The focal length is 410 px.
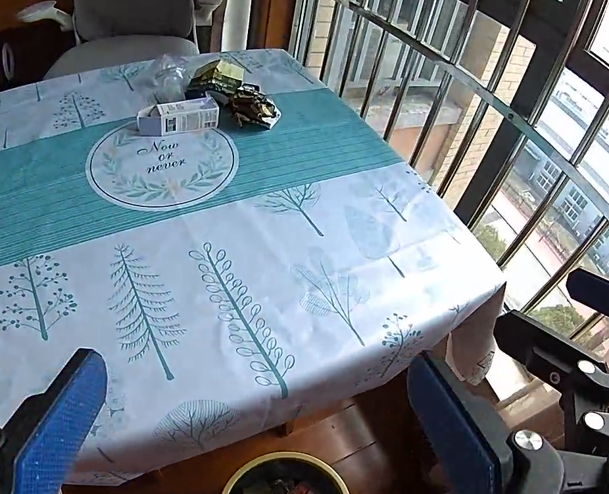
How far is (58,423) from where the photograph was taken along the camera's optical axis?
0.08 m

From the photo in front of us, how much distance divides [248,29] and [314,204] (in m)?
1.14

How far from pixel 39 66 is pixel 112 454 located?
160.9 centimetres

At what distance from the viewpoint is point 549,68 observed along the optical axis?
0.60 m

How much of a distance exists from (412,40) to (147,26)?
87.9 centimetres

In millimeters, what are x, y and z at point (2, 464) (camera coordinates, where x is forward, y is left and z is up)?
(57, 61, -46)

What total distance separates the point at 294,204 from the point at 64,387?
413 mm

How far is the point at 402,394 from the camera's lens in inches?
41.58

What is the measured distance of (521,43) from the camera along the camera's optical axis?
638mm

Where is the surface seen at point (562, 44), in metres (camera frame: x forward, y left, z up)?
(0.555, -0.481, 0.357)

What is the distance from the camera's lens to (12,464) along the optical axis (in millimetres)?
57

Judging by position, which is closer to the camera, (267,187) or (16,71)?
(267,187)

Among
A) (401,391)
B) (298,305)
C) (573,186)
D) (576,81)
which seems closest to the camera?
(298,305)

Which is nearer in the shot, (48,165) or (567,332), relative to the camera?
(48,165)

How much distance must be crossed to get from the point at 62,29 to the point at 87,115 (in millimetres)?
911

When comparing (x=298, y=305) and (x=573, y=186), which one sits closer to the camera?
(x=298, y=305)

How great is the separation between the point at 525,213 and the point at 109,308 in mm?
791

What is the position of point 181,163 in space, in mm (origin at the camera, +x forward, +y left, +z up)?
(498, 158, 108)

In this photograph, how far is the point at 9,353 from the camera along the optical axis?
288 mm

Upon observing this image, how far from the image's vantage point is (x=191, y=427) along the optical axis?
0.30 metres

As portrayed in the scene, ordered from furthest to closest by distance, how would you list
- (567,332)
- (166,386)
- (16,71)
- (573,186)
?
(16,71) > (567,332) > (573,186) > (166,386)

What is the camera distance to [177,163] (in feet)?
1.63

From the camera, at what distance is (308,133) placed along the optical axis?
59.8 centimetres
